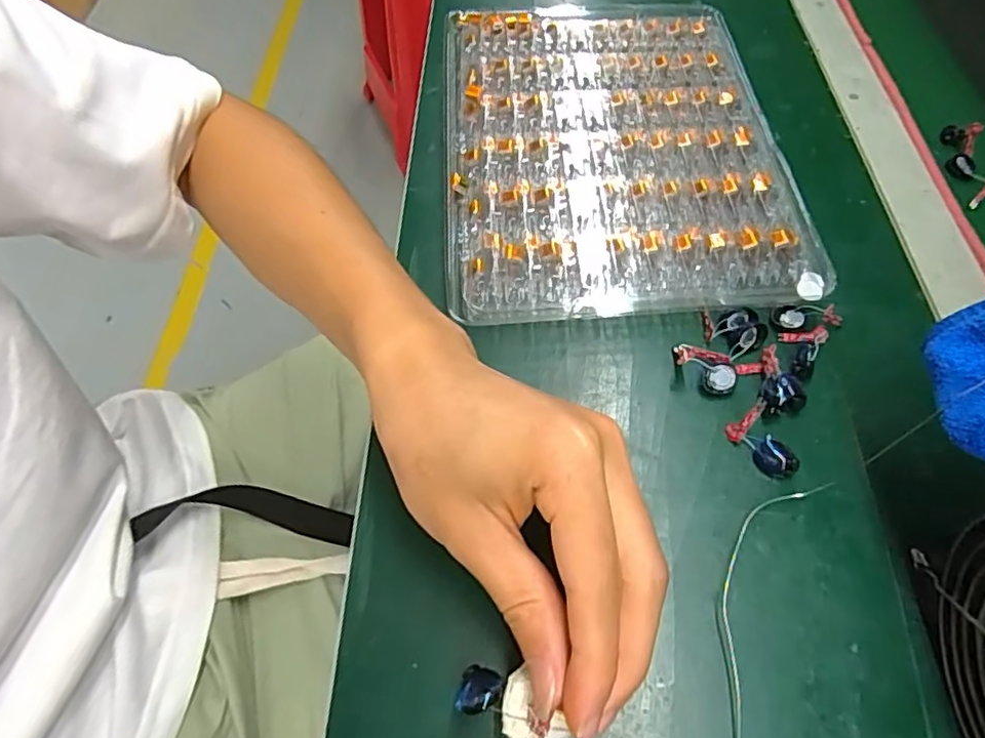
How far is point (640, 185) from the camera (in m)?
0.363
